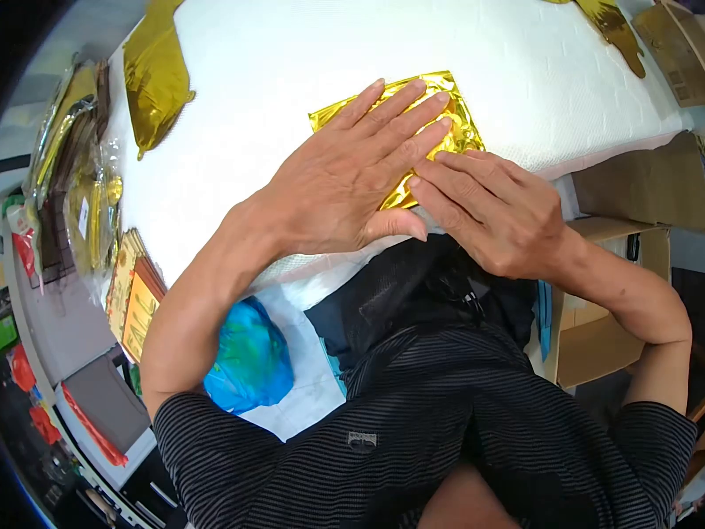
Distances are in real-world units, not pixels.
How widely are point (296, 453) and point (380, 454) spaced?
0.07 meters

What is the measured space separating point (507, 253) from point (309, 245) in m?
0.15

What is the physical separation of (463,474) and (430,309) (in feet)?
0.90

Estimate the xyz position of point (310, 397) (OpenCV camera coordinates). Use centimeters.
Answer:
(-19.1, 55.7, 104.6)

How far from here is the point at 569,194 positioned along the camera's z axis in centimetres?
69.0

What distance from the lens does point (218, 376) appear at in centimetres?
90.8

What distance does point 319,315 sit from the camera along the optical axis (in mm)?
473

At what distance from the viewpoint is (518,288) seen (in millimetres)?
405

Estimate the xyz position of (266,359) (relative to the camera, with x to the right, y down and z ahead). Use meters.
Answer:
(-0.316, 0.333, 0.900)

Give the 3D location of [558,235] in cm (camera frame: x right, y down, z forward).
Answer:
(15.8, -2.6, 16.6)

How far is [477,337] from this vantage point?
32.4 centimetres

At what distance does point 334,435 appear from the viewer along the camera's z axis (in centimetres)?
21.9

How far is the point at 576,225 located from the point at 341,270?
32.42 inches

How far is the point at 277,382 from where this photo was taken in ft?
3.06

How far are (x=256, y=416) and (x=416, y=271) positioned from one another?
1174mm

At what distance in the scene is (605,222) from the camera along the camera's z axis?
0.62 m

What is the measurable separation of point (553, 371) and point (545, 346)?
0.09 metres

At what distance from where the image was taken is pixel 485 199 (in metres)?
0.17
